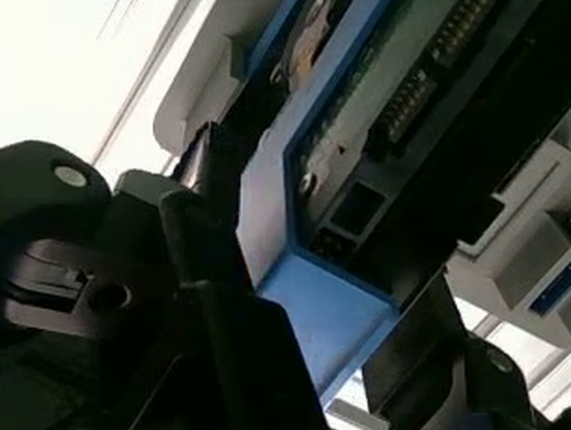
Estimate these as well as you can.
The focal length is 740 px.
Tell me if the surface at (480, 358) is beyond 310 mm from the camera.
No.
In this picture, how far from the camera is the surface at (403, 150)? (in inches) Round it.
4 in.
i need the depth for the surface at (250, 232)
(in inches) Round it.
5 in.
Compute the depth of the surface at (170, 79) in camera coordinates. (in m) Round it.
0.26 m.
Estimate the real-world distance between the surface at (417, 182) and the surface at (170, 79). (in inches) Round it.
7 in.
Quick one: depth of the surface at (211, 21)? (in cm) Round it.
25 cm.
